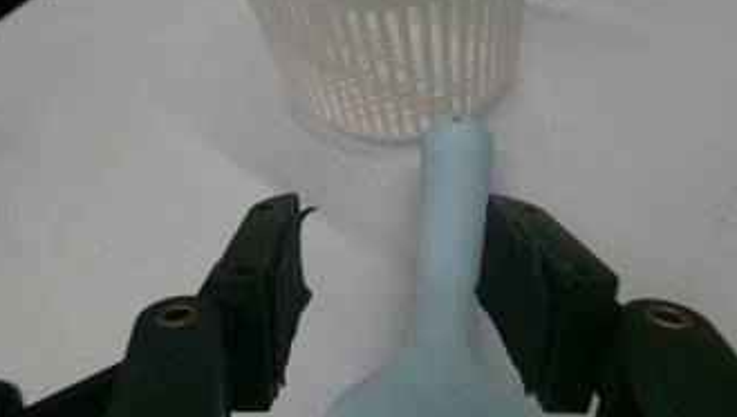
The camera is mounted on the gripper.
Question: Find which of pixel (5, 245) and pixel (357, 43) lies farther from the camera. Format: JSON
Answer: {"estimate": "pixel (5, 245)"}

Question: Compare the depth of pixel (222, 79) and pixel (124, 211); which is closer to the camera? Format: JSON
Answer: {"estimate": "pixel (124, 211)"}

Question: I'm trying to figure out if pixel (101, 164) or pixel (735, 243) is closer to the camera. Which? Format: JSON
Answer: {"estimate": "pixel (735, 243)"}

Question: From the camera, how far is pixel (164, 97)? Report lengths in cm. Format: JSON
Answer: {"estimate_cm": 29.7}

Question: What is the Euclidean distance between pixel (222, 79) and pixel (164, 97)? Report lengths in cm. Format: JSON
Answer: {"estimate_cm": 3.8}

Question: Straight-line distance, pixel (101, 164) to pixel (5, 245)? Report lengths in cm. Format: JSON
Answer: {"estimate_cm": 6.5}

